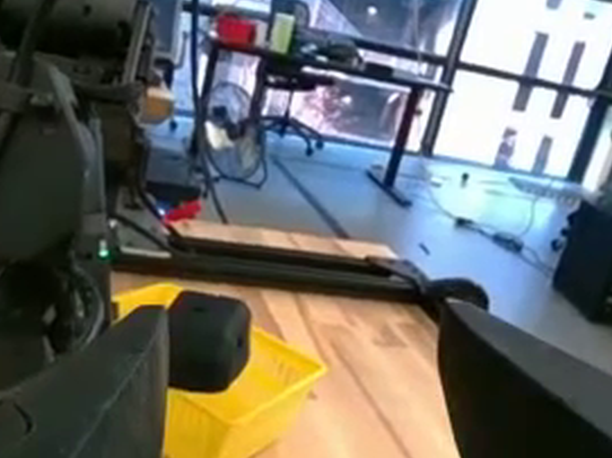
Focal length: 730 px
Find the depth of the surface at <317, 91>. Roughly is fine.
about 443 centimetres
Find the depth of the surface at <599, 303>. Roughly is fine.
about 356 centimetres
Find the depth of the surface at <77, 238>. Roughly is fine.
about 26 centimetres
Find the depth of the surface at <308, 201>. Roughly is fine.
about 390 centimetres
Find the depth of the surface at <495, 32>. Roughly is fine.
about 465 centimetres
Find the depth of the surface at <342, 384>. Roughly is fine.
about 60 centimetres
